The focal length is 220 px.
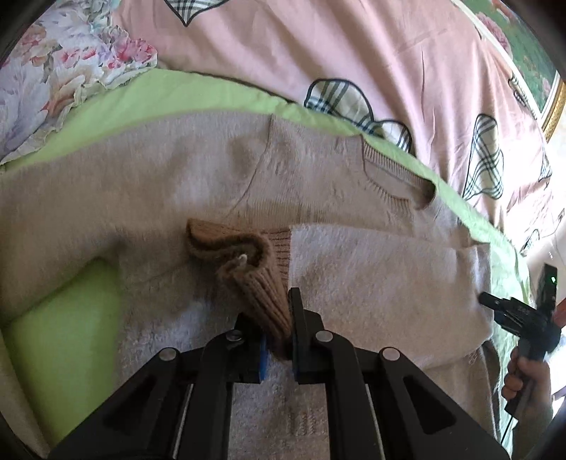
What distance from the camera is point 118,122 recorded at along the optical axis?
5.80 inches

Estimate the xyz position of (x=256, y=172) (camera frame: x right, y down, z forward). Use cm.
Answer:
(-1.8, -5.2, 16.7)

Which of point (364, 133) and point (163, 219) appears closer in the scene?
point (163, 219)

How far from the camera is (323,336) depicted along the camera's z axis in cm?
7.6

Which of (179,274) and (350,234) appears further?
(350,234)

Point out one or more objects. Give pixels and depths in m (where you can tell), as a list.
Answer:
- beige sweater [354,276]: 0.145 m
- green sheet [64,326]

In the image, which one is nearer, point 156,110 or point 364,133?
point 156,110

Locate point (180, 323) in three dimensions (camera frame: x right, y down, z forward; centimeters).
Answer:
(-5.1, 4.4, 9.8)

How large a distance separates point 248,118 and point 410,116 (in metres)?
0.24

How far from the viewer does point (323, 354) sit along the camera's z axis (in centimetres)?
7.1

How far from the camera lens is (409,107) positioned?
0.23 metres

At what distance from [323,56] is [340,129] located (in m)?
0.11

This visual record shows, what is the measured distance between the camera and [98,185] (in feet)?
0.38

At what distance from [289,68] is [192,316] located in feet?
0.98

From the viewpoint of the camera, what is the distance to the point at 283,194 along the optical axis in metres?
0.17

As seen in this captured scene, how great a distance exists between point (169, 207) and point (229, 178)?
5.1 centimetres

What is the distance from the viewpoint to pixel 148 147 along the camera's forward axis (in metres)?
0.15

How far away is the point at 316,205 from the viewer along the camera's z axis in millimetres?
176
